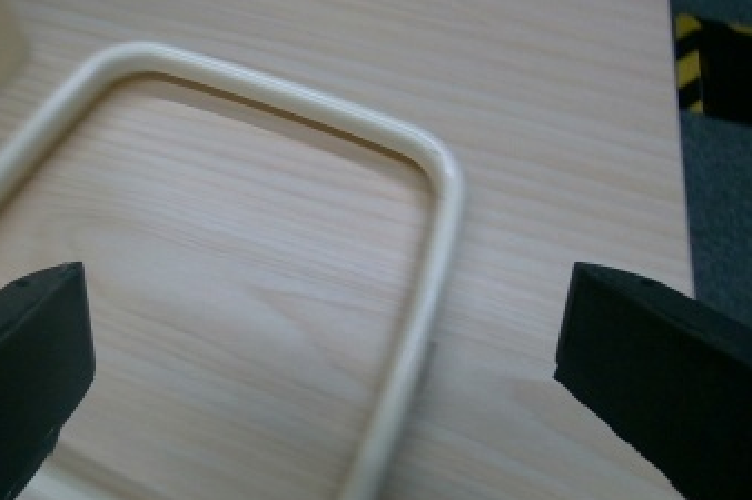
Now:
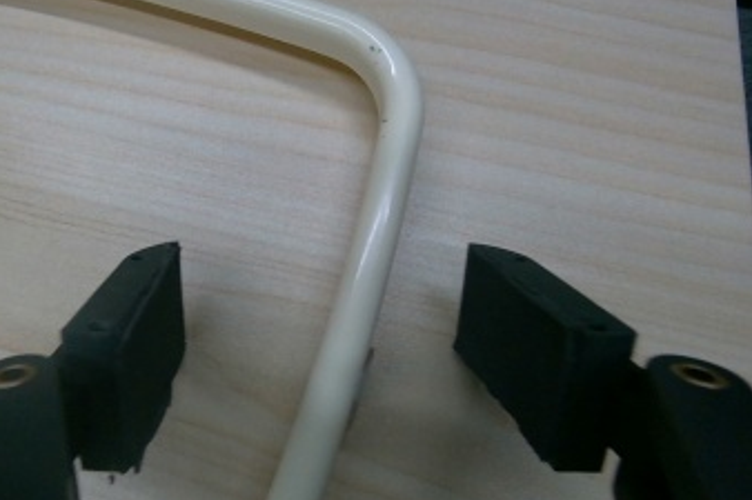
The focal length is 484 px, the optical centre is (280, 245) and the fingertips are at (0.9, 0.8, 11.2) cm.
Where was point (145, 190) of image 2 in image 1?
[273, 232]
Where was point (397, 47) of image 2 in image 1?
[448, 151]
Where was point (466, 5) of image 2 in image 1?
[492, 124]
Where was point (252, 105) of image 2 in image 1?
[345, 181]
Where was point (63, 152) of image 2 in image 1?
[216, 203]
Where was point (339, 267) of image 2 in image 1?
[407, 292]
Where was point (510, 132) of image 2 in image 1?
[523, 211]
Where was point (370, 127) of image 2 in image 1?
[427, 202]
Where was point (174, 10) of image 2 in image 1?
[295, 114]
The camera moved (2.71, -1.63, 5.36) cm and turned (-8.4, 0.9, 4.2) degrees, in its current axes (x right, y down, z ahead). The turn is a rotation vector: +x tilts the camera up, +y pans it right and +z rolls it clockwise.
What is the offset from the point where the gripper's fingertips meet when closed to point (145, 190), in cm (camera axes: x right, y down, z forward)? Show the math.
In image 1: (273, 232)
Lens distortion: small
Without the rotation = (273, 232) rotated by (8.4, -0.9, -4.2) degrees = (262, 161)
Parallax in x = 262 - 145 = 117 px
Pixels from centre = 262 - 280 = -18 px
Depth = (focal length * move right - pixels from centre * move ahead) / parallax = (484 * 2.71 - (-18) * 5.36) / 117 = (1311.64 - (-96.48)) / 117 = 1408.12 / 117 = 12.0 cm
Right of the camera = (x - centre x) * depth / focal length = (145 - 280) * 12.0 / 484 = -3.3 cm
Down from the camera = (y - centre y) * depth / focal length = (190 - 245) * 12.0 / 484 = -1.4 cm
From the fingertips = (right, down, depth) - fingertips = (-3.3, -1.4, 12.0) - (0.9, 0.8, 11.2) = (-4.2, -2.2, 0.8) cm
Between the fingers? no
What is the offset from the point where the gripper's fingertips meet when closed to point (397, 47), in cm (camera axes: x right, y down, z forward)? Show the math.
In image 1: (448, 151)
Lens distortion: small
Without the rotation = (448, 151) rotated by (8.4, -0.9, -4.2) degrees = (436, 63)
Parallax in x = 436 - 397 = 39 px
Pixels from centre = 436 - 280 = 156 px
Depth = (focal length * move right - pixels from centre * move ahead) / parallax = (484 * 2.71 - 156 * 5.36) / 39 = (1311.64 - 836.16) / 39 = 475.48 / 39 = 12.2 cm
Right of the camera = (x - centre x) * depth / focal length = (397 - 280) * 12.2 / 484 = 2.9 cm
Down from the camera = (y - centre y) * depth / focal length = (47 - 245) * 12.2 / 484 = -5.0 cm
From the fingertips = (right, down, depth) - fingertips = (2.9, -5.0, 12.2) - (0.9, 0.8, 11.2) = (2.0, -5.8, 1.0) cm
Between the fingers? no
